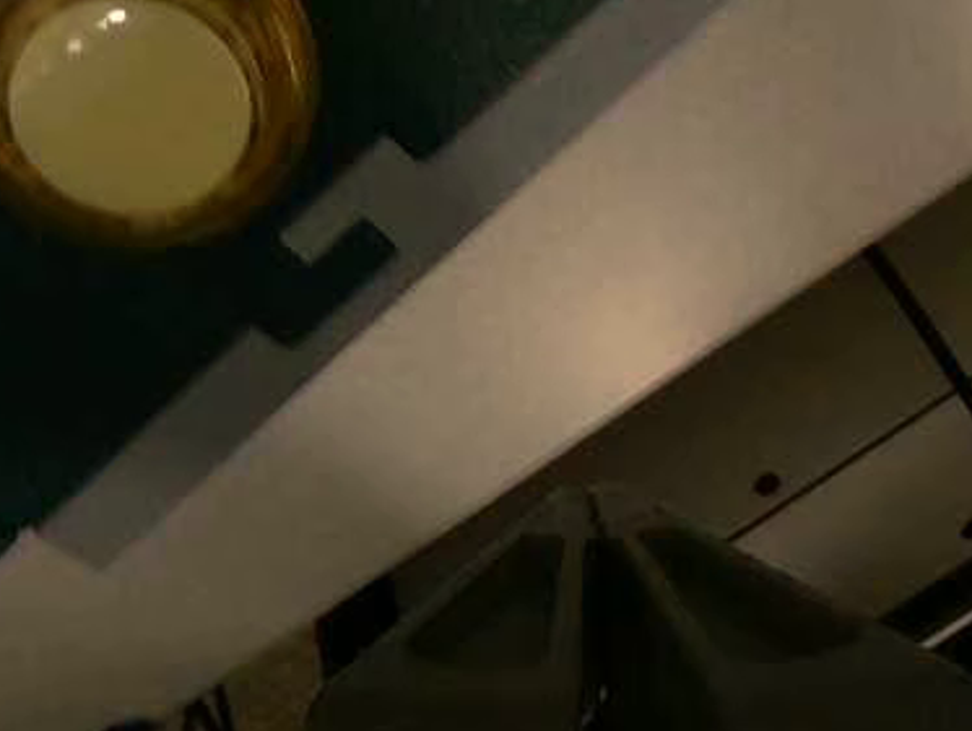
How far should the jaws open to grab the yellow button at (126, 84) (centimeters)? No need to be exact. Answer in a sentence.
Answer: The width of the yellow button at (126, 84) is 2 cm.
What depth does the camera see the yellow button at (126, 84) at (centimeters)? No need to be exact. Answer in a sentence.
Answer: The yellow button at (126, 84) lies at roughly 9 cm from the camera.
